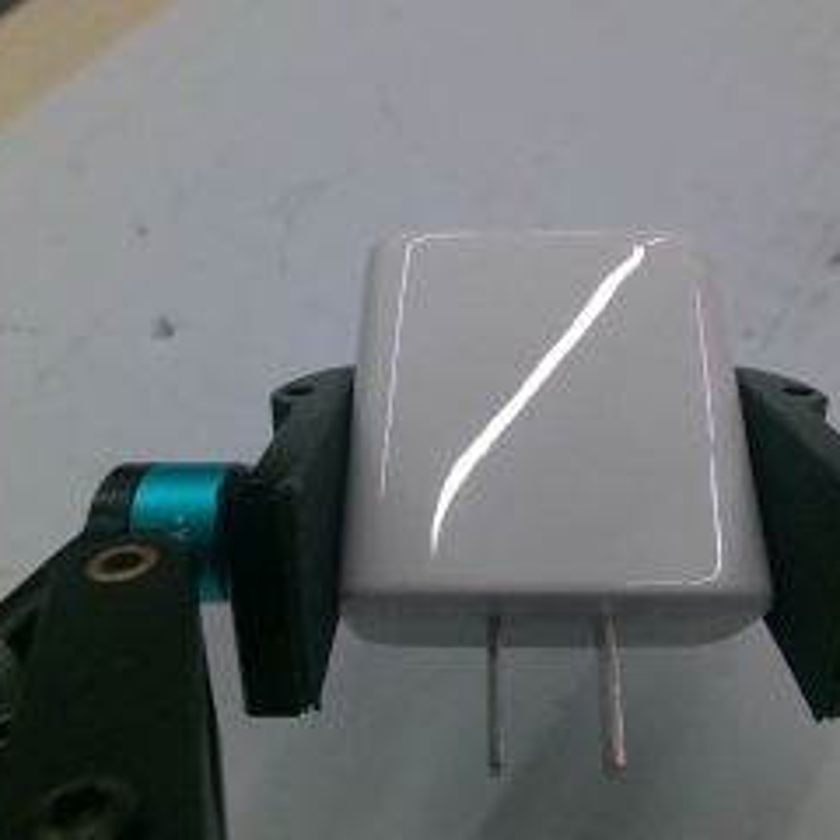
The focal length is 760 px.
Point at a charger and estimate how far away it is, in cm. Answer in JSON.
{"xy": [551, 523], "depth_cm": 8.6}
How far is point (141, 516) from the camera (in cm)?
8.1
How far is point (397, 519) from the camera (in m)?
0.087
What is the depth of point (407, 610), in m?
0.087
